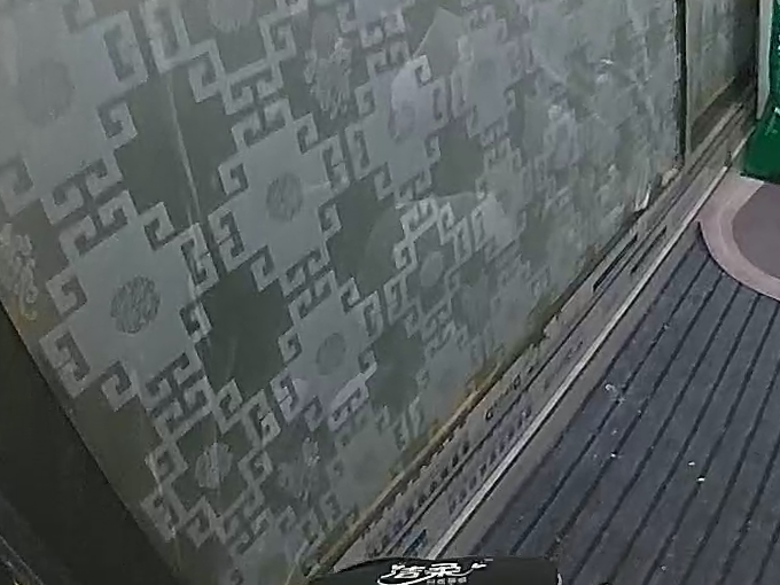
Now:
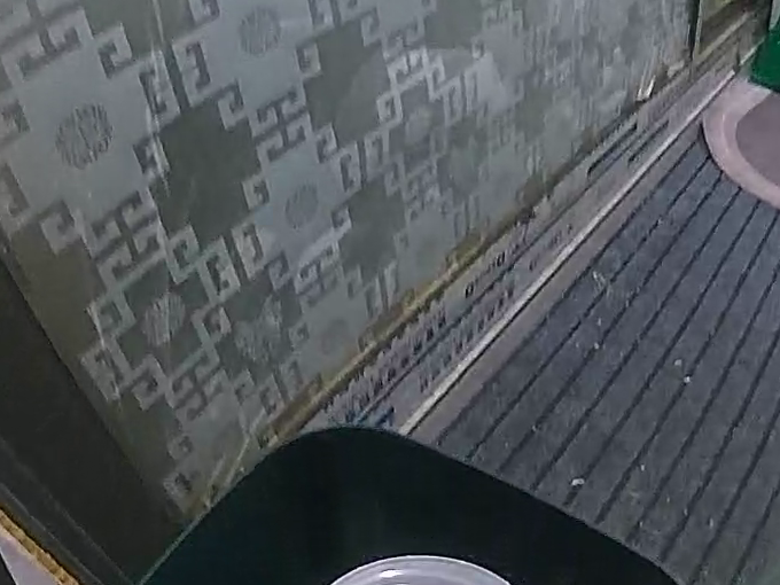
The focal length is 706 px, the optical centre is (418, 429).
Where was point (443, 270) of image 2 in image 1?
[463, 398]
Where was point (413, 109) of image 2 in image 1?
[426, 254]
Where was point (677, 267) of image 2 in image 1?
[685, 371]
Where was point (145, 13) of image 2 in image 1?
[181, 189]
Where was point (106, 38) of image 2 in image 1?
[149, 215]
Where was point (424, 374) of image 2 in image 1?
[453, 497]
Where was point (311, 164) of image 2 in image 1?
[337, 315]
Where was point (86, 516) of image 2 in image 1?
out of view
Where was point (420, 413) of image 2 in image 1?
[450, 533]
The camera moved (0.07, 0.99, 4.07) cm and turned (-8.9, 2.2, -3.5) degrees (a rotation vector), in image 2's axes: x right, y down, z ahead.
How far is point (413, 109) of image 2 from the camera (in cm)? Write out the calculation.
Same point in image 1: (426, 254)
Lens distortion: too large to triangulate
Estimated depth ≈ 43.9 cm
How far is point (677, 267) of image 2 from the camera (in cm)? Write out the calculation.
Same point in image 1: (685, 371)
Lens distortion: too large to triangulate
Estimated depth ≈ 77.8 cm
